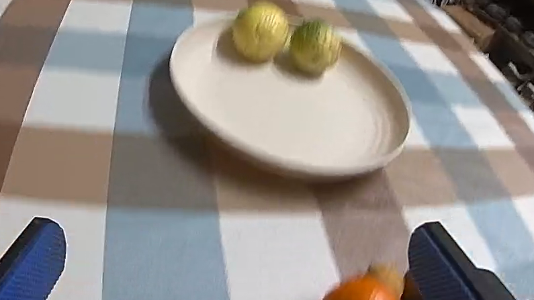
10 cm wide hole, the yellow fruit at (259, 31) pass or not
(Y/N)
Y
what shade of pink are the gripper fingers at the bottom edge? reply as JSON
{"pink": false, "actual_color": "dark blue"}
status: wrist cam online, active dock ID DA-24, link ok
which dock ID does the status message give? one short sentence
The active dock ID is DA-24.
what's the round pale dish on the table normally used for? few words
serving or holding food
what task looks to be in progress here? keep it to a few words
probably moving fruit with the gripper
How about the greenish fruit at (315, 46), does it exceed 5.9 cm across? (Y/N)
N
